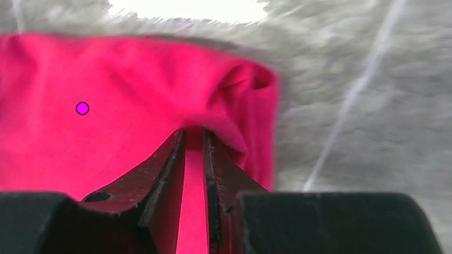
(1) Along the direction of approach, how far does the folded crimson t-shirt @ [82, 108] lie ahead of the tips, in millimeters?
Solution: 19
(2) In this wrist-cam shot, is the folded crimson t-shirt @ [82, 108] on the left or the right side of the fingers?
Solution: left
